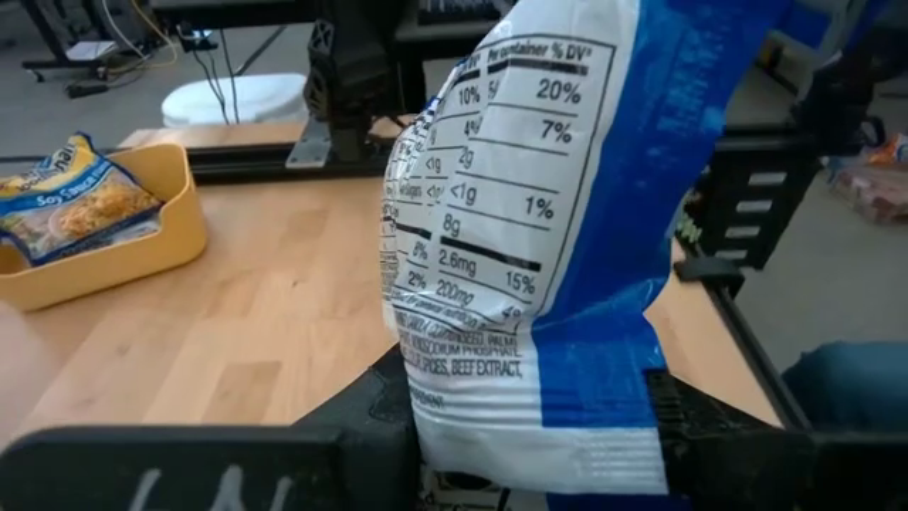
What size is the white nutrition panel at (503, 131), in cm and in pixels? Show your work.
Real span ≈ 3.9 cm
Edge pixels: (450, 305), (533, 35)
Span in pixels = √((533 − 450)² + (305 − 35)²) = 282 px
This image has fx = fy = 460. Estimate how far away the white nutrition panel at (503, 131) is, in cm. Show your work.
Depth = focal length × real span / span in pixels = 460 × 3.9 / 282 = 6.4 cm
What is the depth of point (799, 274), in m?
1.561
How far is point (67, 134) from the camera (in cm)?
270.1
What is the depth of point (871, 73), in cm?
50.5
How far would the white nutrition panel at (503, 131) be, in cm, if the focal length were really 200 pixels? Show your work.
Depth = focal length × real span / span in pixels = 200 × 3.9 / 282 = 2.8 cm
